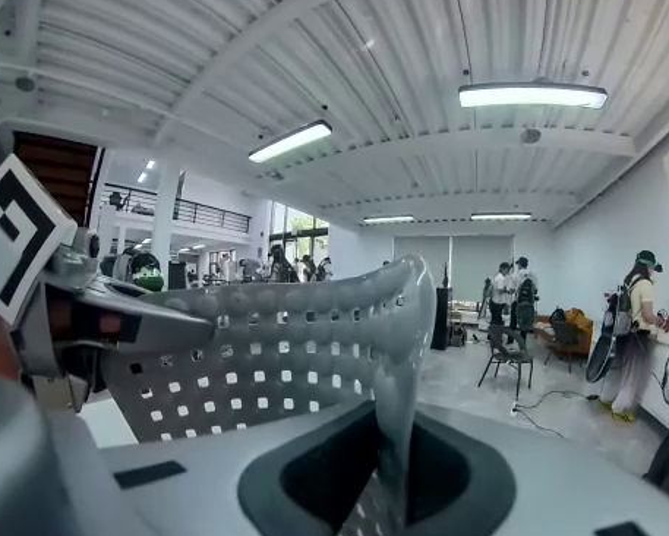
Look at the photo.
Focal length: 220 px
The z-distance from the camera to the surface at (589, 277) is 2.0 m.
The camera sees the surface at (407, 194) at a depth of 3.9 m.
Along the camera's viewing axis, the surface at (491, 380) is 1.9 m out.
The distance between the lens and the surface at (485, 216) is 3.4 m.
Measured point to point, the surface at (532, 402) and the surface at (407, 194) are 3.8 m apart.
